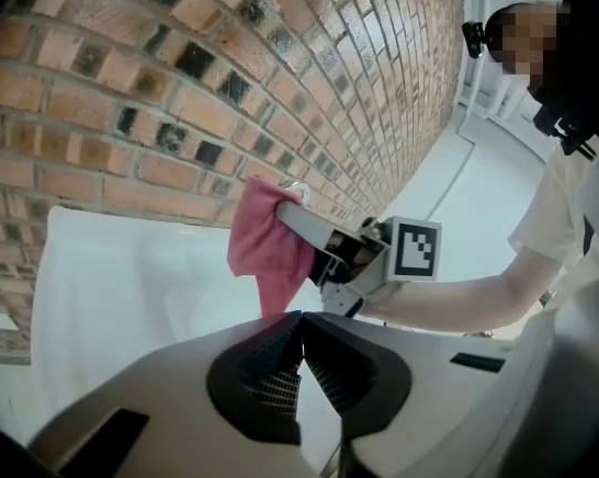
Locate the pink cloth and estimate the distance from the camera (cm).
(x=272, y=251), 19.9cm
